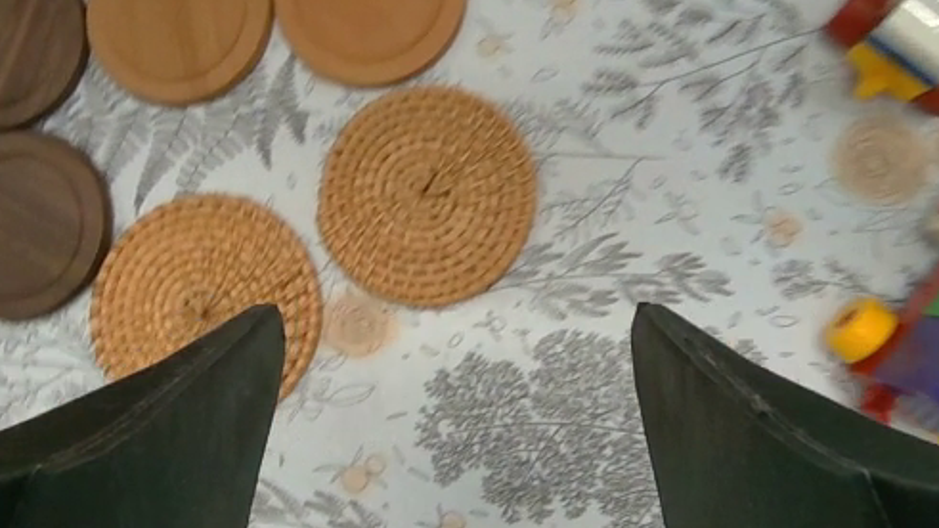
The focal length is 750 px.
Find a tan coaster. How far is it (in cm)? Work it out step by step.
Location: (427, 196)
Opposite edges: (402, 301), (455, 89)
Span in the image = sqrt((455 - 402)^2 + (301 - 89)^2) = 219 px
Actual span ≈ 9.7 cm
Depth = focal length * actual span / span in the image = 750 * 9.7 / 219 = 33.2 cm
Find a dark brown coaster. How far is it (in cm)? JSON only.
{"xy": [18, 222], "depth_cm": 34.9}
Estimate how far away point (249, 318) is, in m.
0.132
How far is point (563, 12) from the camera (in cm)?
34.4
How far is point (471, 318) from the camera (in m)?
0.333
